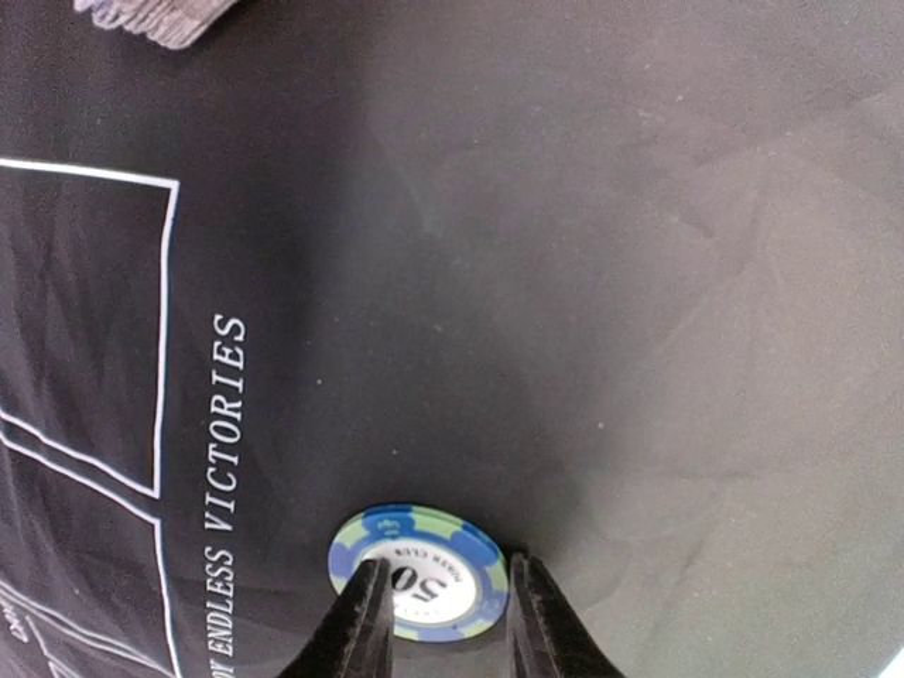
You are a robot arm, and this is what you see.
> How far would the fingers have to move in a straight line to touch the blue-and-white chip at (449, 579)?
about 0.5 centimeters
